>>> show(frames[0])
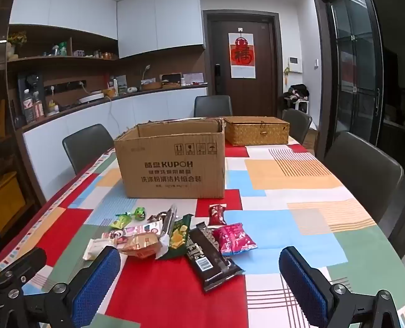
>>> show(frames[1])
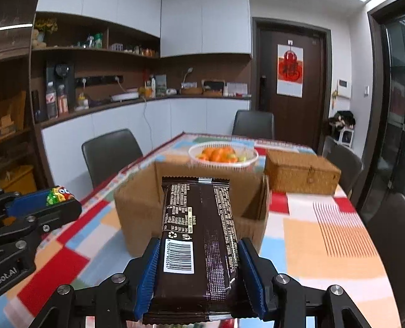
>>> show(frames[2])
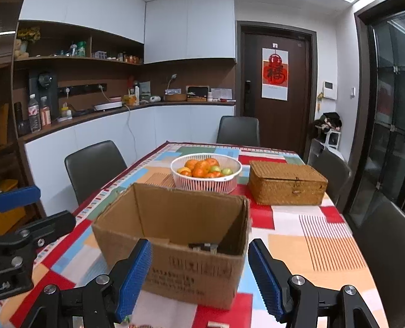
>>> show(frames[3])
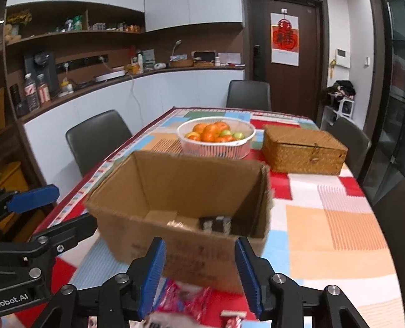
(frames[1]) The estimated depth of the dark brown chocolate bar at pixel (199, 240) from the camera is 10.5 centimetres.
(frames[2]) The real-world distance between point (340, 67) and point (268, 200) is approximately 220.2 centimetres.
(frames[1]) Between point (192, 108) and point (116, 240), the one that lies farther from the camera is point (192, 108).
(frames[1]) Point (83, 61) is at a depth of 127.8 centimetres.
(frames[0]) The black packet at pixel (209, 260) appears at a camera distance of 24.6 centimetres.
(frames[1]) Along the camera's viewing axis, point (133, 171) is 68.9 centimetres out.
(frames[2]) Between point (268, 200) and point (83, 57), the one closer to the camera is point (268, 200).
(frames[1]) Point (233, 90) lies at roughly 211.7 centimetres from the camera.
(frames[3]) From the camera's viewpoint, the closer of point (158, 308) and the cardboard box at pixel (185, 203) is point (158, 308).
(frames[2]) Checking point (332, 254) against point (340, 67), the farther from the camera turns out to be point (340, 67).
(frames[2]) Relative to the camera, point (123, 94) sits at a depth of 212.1 centimetres.
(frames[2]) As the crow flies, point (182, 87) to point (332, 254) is 225.5 centimetres.
